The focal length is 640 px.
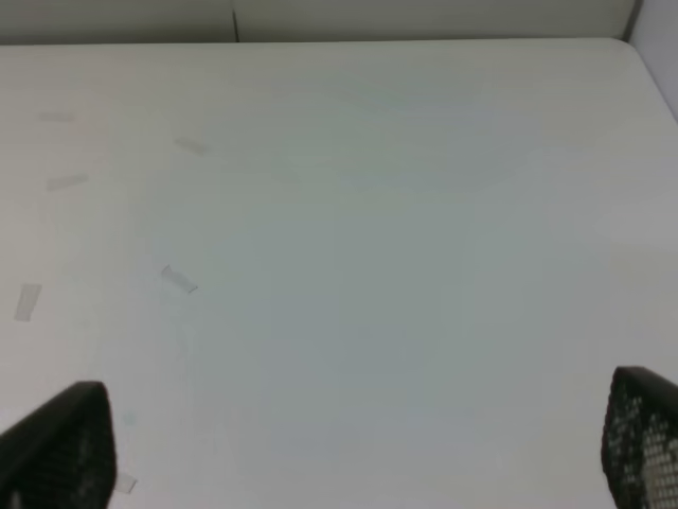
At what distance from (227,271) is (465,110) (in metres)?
0.275

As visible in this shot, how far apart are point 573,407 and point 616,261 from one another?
0.132 meters

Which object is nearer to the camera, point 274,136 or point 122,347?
point 122,347

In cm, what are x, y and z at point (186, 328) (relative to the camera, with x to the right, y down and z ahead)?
(-10.6, 5.0, 44.2)

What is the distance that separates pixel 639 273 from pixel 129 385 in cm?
36.6

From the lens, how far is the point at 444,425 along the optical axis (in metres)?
0.399

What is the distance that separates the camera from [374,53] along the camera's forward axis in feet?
2.142

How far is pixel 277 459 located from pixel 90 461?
29.5cm

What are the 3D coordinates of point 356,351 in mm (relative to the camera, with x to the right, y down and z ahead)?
(10, 65, 431)

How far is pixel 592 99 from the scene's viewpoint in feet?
2.002

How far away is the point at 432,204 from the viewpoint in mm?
520

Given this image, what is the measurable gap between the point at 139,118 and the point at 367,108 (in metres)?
0.206

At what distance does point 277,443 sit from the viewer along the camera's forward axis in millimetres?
390

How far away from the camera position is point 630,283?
1.547ft

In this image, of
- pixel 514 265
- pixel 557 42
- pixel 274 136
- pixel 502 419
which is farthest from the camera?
pixel 557 42

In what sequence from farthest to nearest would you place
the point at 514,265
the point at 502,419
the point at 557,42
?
the point at 557,42
the point at 514,265
the point at 502,419

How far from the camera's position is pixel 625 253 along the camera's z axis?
1.605 ft

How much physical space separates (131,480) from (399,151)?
0.335 metres

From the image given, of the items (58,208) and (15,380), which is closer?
(15,380)

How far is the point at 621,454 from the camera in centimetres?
10.9

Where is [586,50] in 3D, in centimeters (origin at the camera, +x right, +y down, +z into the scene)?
(24.9, -20.8, 66.2)

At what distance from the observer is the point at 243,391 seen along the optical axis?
0.412 m
